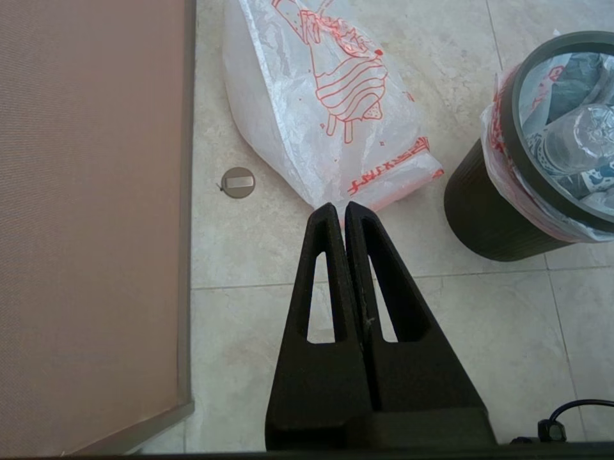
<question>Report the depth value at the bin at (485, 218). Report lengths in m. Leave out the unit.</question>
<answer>0.61</answer>
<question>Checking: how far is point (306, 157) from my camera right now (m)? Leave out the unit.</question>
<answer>0.67</answer>
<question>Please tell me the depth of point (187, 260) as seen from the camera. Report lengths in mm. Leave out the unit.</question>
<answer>650</answer>
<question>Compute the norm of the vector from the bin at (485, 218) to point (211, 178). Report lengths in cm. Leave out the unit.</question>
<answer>45</answer>
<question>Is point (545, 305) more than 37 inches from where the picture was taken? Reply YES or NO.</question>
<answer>NO.</answer>
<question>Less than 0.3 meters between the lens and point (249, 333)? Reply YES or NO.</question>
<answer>NO.</answer>
